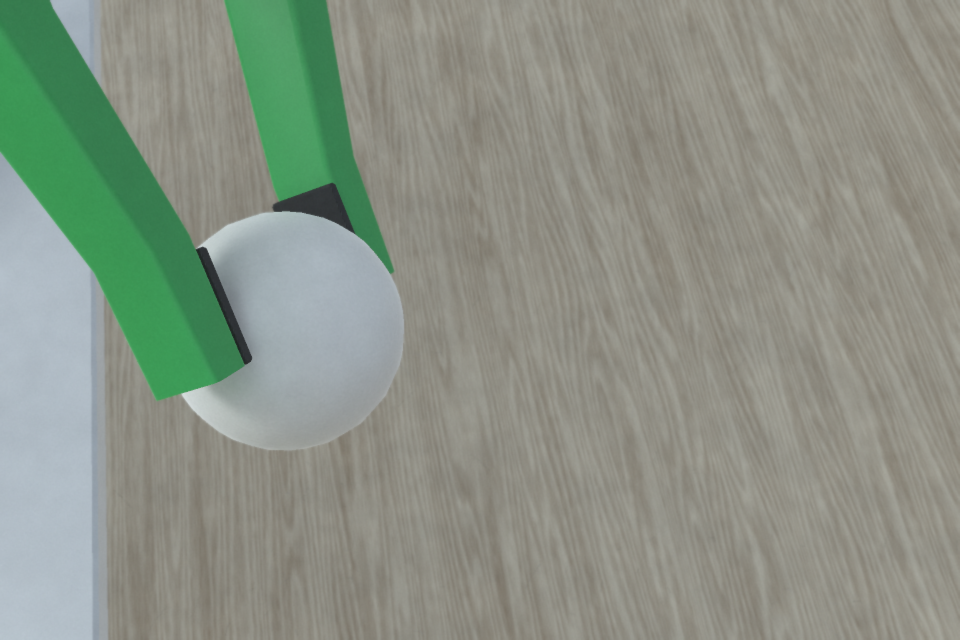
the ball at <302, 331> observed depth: 0.29 m
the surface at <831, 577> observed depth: 1.73 m
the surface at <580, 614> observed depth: 1.70 m
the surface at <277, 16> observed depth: 0.33 m
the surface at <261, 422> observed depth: 0.30 m
